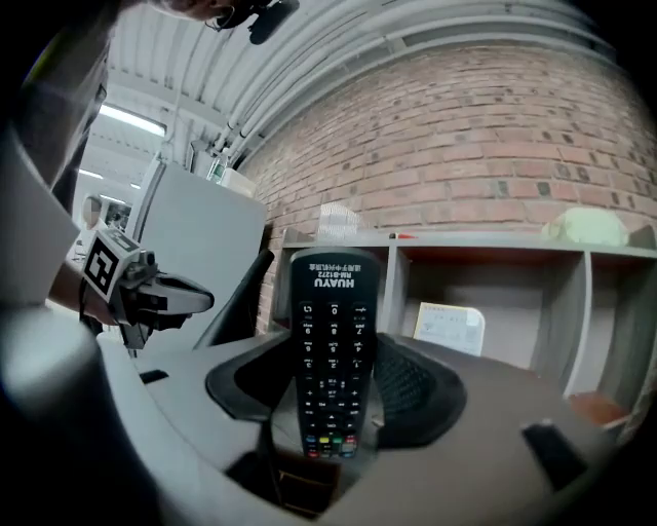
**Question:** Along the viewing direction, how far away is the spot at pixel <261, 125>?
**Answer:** 114.9 cm

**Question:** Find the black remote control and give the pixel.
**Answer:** <331, 359>

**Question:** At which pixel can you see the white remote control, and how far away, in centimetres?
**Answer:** There isn't a white remote control in this view.

